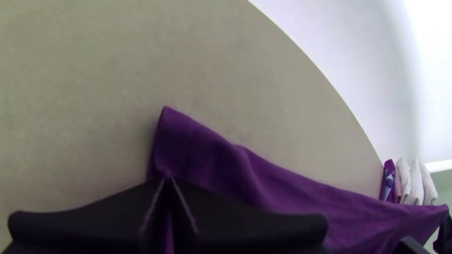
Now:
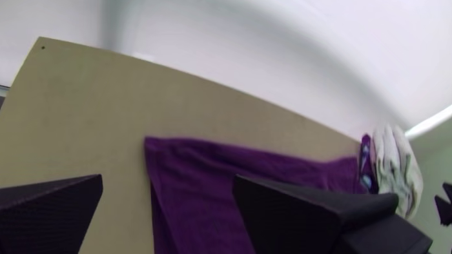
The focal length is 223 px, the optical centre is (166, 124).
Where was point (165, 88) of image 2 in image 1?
[206, 3]
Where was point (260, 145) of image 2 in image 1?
[326, 154]
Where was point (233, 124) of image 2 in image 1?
[303, 108]
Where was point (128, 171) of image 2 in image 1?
[82, 183]
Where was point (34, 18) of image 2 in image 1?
out of view
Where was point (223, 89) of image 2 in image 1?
[292, 46]
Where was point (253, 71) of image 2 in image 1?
[313, 41]
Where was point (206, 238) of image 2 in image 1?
out of view
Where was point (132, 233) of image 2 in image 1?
out of view
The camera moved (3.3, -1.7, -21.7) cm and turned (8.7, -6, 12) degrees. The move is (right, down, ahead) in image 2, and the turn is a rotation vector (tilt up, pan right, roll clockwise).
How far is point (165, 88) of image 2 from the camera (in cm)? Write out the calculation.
Same point in image 1: (206, 3)
Lens distortion: too large to triangulate
Depth by eye ≈ 39.0 cm
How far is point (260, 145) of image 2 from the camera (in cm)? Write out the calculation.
Same point in image 1: (326, 154)
Lens distortion: too large to triangulate
Depth by eye ≈ 40.3 cm
